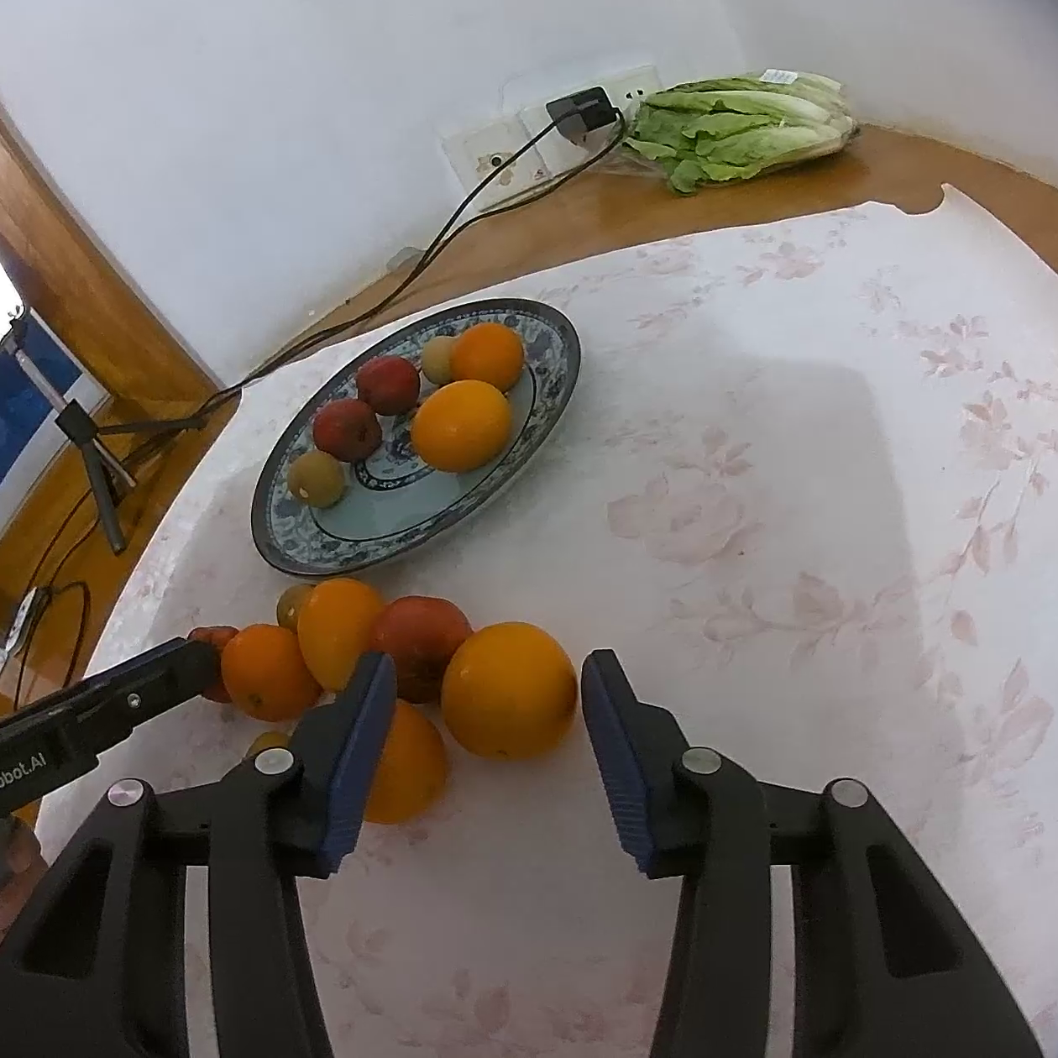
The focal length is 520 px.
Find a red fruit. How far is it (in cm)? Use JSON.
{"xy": [348, 430], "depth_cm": 22.9}
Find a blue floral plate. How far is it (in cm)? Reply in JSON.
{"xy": [395, 506], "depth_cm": 21.2}
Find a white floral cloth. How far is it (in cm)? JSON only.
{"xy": [847, 484], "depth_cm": 13.0}
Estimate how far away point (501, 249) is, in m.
0.379
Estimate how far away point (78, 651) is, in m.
0.323
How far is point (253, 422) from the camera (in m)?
0.370
